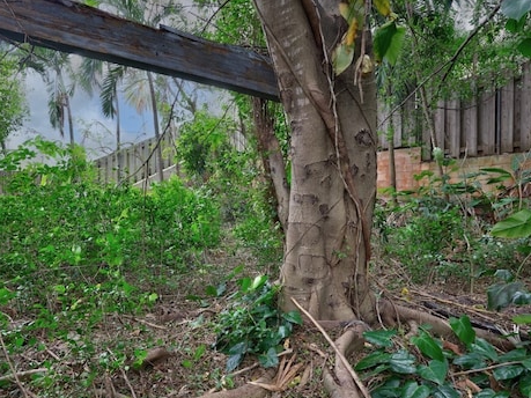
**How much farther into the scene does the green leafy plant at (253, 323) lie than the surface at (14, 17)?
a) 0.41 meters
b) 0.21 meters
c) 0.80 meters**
a

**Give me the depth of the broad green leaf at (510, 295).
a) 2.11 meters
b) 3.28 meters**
a

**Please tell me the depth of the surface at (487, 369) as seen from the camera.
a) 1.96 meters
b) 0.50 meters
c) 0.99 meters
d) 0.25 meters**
a

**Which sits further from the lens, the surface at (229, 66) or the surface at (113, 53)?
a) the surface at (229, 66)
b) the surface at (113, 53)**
a

